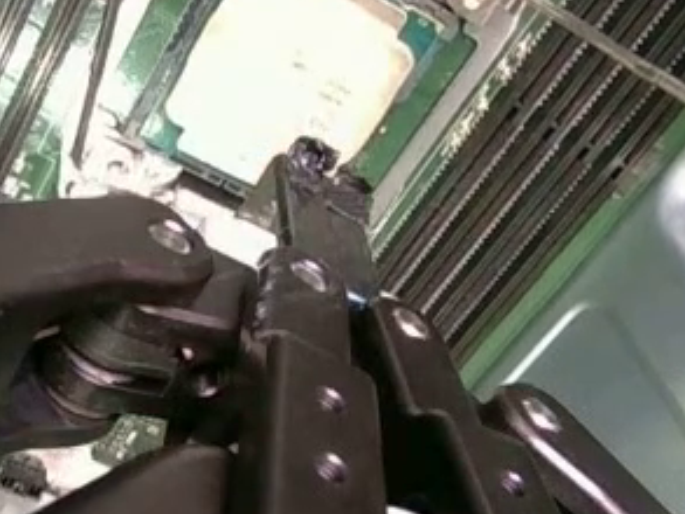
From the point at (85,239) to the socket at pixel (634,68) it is 14 centimeters.
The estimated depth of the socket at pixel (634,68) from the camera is 20 centimeters.
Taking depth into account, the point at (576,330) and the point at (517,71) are 7 centimeters apart.
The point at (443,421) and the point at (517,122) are 12 centimeters apart.
